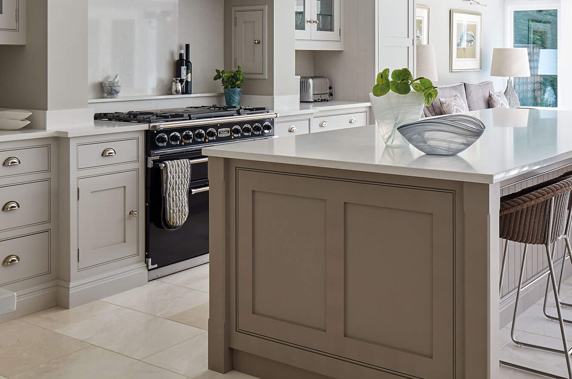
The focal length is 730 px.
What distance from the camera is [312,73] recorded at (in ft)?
21.9

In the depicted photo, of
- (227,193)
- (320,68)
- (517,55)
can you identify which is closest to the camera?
(227,193)

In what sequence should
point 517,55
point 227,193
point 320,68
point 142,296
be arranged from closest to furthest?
point 227,193, point 142,296, point 320,68, point 517,55

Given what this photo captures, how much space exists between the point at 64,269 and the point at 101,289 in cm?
24

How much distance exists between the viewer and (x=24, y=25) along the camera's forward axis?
4130 millimetres

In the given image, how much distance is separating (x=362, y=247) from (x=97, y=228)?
2033mm

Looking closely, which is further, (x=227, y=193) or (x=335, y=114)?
(x=335, y=114)

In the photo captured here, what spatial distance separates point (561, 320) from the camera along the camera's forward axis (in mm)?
2573

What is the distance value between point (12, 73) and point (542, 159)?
3056 mm

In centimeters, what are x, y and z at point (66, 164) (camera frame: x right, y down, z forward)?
(-116, -14, 406)

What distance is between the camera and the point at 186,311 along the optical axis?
13.0ft

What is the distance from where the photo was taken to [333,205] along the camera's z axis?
107 inches

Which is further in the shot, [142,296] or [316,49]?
[316,49]

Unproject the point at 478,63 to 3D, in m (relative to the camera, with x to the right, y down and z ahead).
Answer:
(2.38, -1.56, 8.69)

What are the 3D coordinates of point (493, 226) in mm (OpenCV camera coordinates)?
(678, 121, 2326)

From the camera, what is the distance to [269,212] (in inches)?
116

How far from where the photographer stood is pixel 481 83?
8.11m

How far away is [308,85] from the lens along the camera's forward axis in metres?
6.32

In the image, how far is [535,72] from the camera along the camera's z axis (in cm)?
907

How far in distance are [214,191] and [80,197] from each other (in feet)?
4.27

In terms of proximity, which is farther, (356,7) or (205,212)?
(356,7)

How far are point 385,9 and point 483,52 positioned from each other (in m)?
2.92

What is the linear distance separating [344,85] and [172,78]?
1811mm
